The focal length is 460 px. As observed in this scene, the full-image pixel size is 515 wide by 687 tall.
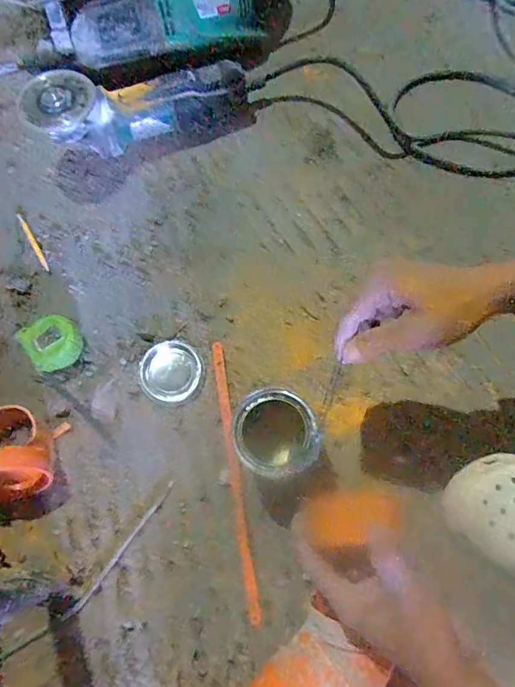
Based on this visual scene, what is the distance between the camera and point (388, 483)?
516 mm

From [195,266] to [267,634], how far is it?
440 millimetres

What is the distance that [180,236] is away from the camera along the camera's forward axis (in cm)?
63.0

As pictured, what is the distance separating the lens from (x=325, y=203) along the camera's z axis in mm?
615

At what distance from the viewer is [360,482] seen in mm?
522

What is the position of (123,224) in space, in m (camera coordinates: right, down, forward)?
(-0.181, -0.161, 0.622)

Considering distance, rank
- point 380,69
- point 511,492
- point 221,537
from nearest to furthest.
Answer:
point 511,492, point 221,537, point 380,69

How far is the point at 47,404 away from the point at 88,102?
387 mm

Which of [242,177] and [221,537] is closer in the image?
[221,537]

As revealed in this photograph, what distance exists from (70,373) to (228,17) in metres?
0.541

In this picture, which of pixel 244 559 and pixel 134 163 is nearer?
pixel 244 559

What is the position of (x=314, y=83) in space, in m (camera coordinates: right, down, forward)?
(0.078, -0.354, 0.625)

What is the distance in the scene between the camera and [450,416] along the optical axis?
53.3cm

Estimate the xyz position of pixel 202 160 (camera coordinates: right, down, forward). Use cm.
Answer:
(-7.7, -25.6, 64.4)

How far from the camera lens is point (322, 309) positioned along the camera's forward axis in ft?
1.873

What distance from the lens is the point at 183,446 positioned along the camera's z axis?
540 millimetres

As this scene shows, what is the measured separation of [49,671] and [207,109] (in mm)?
697

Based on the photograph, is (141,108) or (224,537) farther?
(141,108)

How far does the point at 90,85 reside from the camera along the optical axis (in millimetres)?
587

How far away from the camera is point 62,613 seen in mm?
495

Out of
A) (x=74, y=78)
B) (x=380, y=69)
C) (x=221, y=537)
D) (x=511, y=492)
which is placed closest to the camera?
(x=511, y=492)

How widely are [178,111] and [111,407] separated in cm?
40.2

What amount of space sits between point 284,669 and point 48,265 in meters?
0.525
